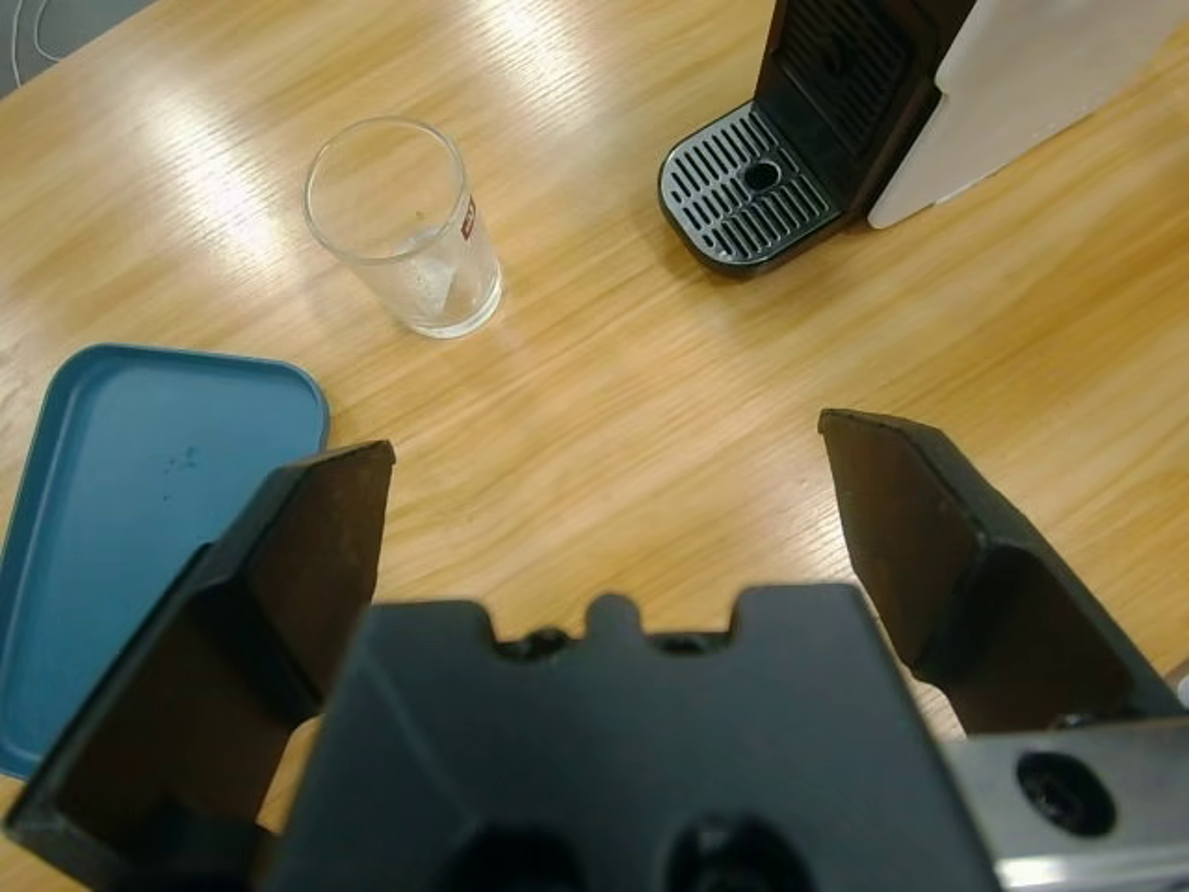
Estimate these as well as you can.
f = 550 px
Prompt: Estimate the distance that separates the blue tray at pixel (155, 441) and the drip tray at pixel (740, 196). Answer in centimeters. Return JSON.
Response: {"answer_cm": 35.3}

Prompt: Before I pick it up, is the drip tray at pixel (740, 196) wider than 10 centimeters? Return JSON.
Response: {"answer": false}

